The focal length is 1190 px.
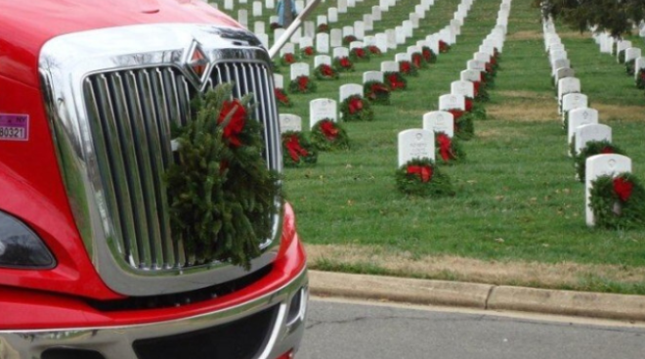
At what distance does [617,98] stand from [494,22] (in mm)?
18154

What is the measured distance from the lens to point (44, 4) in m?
4.21

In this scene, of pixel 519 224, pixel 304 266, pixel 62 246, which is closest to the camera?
pixel 62 246

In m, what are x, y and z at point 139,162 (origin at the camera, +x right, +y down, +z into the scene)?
(-0.63, -0.06, 4.10)

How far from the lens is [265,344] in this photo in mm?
4723

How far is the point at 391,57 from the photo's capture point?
30359 mm

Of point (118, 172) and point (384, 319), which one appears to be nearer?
point (118, 172)

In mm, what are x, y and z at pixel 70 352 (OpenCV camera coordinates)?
(-832, 572, 3943)

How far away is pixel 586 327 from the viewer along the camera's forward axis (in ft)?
24.2

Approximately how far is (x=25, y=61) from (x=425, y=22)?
35.6m

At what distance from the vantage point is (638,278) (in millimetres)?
8102

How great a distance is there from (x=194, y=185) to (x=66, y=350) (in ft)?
2.32

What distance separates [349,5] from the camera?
42.8 meters

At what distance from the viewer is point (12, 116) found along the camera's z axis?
394 cm

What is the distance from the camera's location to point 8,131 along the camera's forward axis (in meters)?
3.96

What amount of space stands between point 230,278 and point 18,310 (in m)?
0.89

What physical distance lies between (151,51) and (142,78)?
0.11 m

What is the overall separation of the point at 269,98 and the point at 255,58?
19 cm

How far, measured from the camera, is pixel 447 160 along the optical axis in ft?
43.9

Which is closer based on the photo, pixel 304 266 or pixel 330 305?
pixel 304 266

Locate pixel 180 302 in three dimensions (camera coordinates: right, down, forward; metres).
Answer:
(-0.51, 0.44, 4.29)

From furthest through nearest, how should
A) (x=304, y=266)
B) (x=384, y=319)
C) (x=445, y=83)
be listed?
(x=445, y=83)
(x=384, y=319)
(x=304, y=266)

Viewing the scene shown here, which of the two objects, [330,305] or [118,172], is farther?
[330,305]
